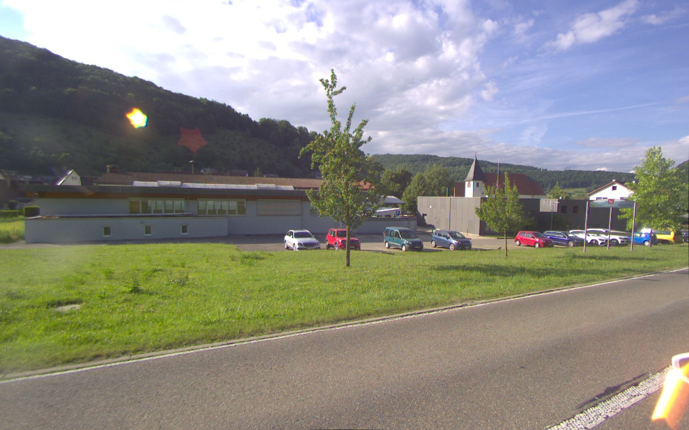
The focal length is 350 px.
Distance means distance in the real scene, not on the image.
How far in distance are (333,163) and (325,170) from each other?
7.82 feet

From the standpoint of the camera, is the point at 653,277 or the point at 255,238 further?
the point at 255,238

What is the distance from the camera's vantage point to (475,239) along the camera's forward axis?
126 ft

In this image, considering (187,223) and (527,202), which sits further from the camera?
(527,202)

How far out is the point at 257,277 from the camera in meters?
10.2

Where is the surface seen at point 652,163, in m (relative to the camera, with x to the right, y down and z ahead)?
(24.86, -4.25, 28.71)

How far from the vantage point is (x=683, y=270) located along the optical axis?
1060 centimetres

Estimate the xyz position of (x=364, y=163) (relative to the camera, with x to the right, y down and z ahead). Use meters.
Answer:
(0.63, -1.97, 13.25)

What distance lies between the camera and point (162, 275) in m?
11.0

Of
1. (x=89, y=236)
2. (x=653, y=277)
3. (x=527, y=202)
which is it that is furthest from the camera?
(x=527, y=202)

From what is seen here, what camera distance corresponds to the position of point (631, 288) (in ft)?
25.2

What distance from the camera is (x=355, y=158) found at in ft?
44.9

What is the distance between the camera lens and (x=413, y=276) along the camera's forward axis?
10.1m

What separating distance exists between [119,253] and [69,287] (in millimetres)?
11991

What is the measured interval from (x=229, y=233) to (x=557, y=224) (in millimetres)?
44816

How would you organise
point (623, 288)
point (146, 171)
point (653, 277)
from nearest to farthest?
point (623, 288) < point (653, 277) < point (146, 171)

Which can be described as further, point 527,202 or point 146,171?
point 146,171

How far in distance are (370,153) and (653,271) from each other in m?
10.2

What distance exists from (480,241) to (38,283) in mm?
34245

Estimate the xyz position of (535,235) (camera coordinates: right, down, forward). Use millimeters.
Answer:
(18031, 1691, 33779)

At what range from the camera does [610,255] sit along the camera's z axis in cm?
1743

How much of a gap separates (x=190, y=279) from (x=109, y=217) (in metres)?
27.7

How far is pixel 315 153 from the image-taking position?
13.8 meters
